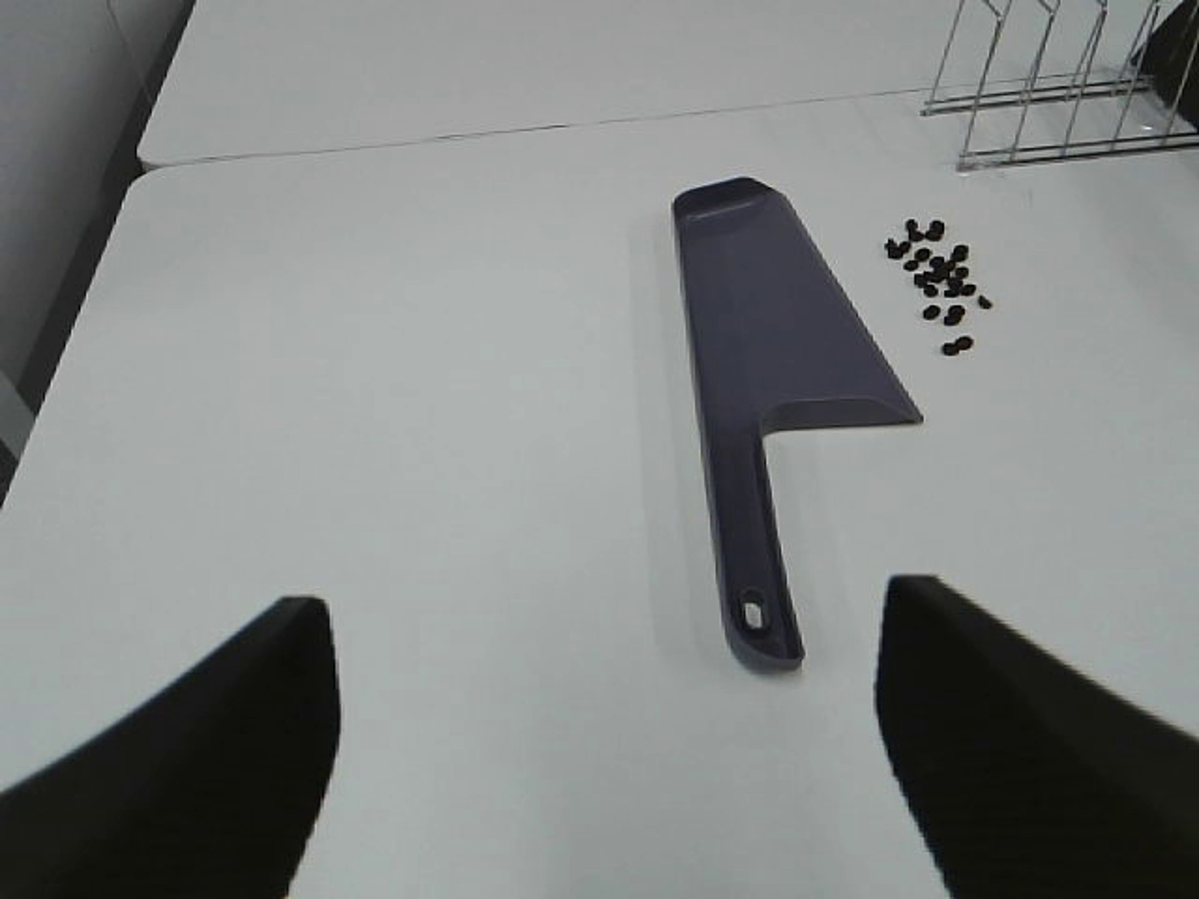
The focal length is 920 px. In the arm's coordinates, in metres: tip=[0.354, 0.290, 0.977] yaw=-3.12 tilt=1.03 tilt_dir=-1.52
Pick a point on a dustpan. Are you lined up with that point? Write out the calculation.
Dustpan: at (778, 356)
Spot straight below the gripper: below the picture
Offset right in the picture ≈ 0.090 m
Offset up in the picture ≈ 0.271 m
Picture right, in the arm's axes = (cos(yaw), sin(yaw)) = (cos(-3.12), sin(-3.12)) = (-1.000, -0.022)
Picture up, in the arm's axes = (-sin(yaw), cos(yaw)) = (0.022, -1.000)
Move = offset right * picture right + offset up * picture up = 0.090 * (-1.000, -0.022) + 0.271 * (0.022, -1.000) = (-0.084, -0.273) m
Target = tip + move = (0.354, 0.290) + (-0.084, -0.273) = (0.270, 0.017) m
Length of the move = sqrt((-0.084)^2 + (-0.273)^2) = 0.286 m
Lined up (within 0.02 m)? 0.286 >= 0.02, so no
